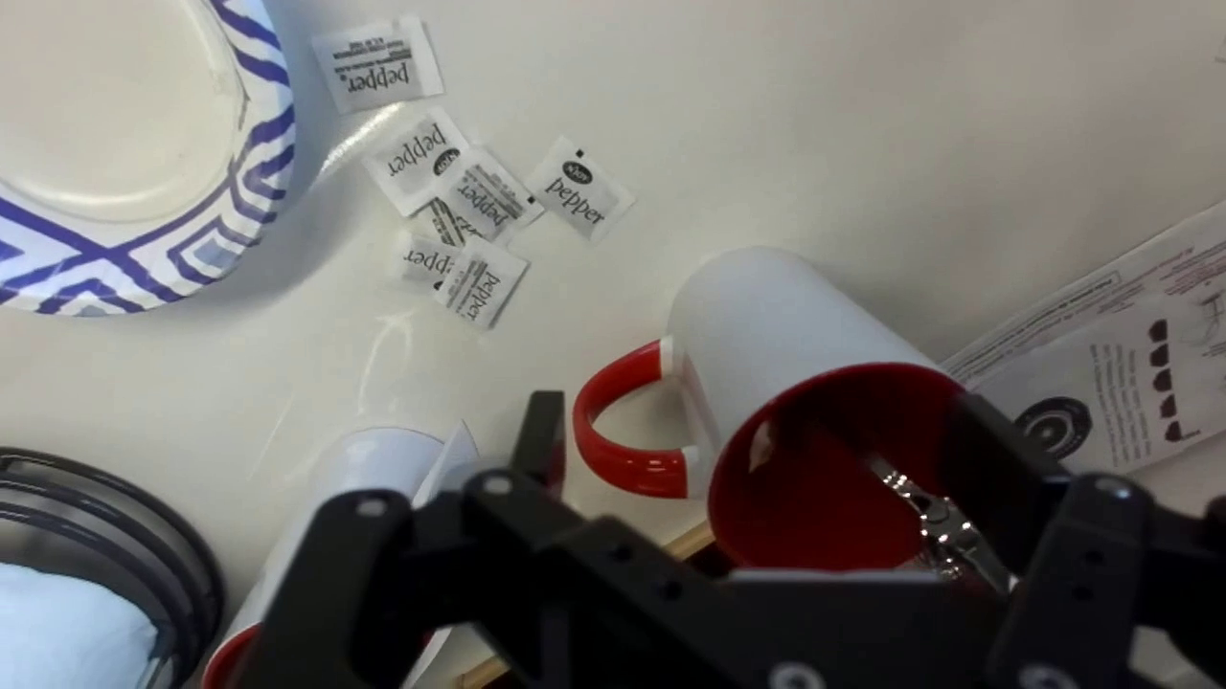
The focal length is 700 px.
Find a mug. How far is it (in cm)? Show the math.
Location: (798, 508)
Endpoints: (663, 337), (922, 545)
Apparent size = sqrt((922 - 663)^2 + (545 - 337)^2) = 332 px
Real size: about 12.2 cm
Depth = focal length * real size / apparent size = 700 * 12.2 / 332 = 25.7 cm
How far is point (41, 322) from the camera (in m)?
0.272
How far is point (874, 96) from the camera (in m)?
0.271
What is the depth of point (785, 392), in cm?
19.8
